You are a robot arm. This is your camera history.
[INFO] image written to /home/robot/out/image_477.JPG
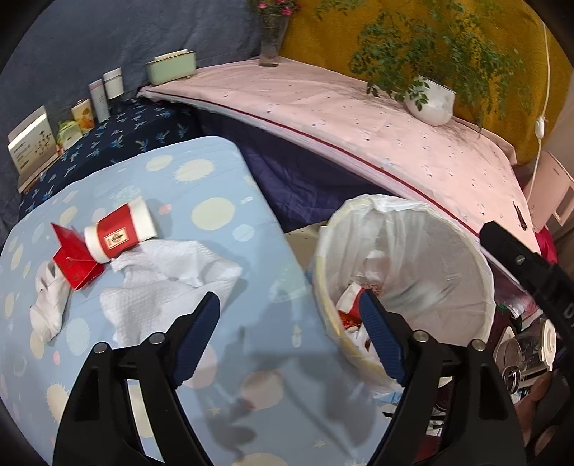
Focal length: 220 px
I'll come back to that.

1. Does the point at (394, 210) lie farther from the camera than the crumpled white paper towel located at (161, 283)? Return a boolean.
true
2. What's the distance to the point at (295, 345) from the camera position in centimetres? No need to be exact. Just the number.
17
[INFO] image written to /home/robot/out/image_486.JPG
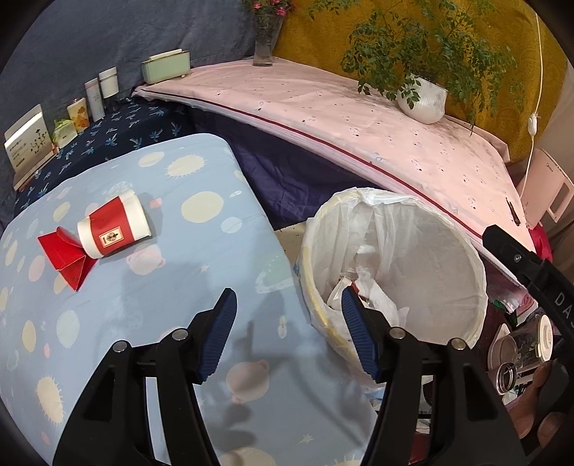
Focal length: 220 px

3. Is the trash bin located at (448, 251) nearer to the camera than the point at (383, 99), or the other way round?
trash bin located at (448, 251)
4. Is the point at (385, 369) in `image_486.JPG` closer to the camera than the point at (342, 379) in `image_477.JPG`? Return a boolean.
true
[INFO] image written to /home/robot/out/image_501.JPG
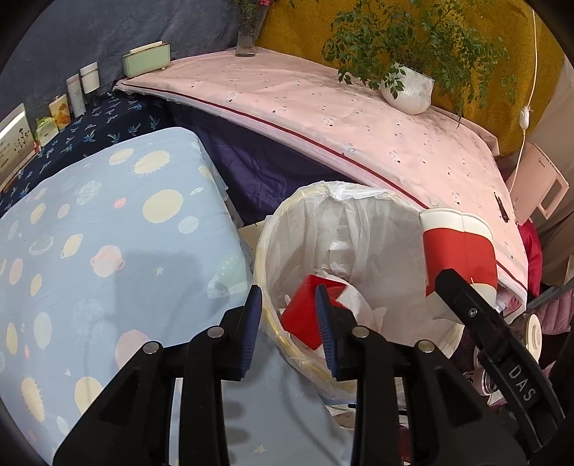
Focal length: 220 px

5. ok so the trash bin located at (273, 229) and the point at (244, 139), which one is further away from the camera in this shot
point at (244, 139)
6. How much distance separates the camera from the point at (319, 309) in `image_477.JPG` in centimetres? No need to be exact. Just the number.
19
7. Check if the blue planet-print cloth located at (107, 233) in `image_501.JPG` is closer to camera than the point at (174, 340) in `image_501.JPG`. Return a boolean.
false
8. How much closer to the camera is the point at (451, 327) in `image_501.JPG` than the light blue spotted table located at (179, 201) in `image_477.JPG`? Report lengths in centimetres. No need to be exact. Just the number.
9
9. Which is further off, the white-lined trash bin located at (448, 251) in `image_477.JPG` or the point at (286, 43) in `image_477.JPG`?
point at (286, 43) in `image_477.JPG`
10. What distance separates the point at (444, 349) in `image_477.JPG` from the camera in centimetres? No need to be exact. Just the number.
6
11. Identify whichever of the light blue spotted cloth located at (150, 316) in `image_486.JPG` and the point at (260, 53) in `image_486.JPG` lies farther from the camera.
point at (260, 53) in `image_486.JPG`
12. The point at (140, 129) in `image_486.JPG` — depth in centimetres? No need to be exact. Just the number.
53
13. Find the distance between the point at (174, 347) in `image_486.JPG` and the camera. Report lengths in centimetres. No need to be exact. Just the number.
6
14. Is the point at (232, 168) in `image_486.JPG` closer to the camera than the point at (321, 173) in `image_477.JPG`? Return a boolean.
true
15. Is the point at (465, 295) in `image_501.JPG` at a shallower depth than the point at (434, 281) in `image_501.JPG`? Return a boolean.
true
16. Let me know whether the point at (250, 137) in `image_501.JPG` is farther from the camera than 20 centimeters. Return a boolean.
true
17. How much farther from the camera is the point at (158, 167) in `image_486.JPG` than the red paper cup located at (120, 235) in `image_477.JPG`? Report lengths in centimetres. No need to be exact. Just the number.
12
